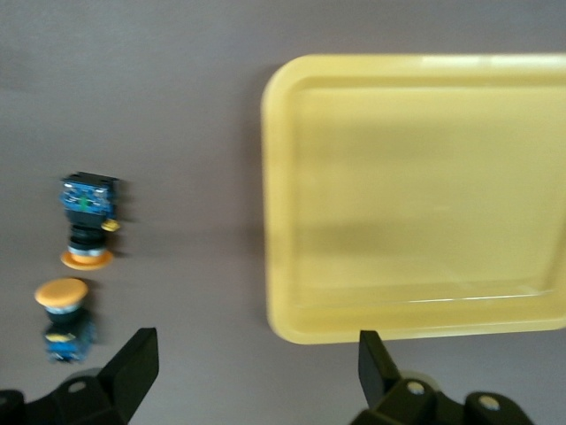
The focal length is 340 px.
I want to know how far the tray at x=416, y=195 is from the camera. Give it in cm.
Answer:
Its depth is about 32.2 cm.
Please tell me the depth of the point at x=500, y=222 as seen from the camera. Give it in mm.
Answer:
That's 339 mm.
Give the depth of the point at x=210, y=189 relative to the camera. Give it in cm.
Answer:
Roughly 30.6 cm from the viewpoint.
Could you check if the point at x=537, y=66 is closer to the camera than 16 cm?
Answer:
no
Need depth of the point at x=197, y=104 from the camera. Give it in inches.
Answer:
Roughly 11.0 in.
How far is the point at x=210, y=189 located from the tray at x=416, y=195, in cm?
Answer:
Somewhere around 19.0 cm.
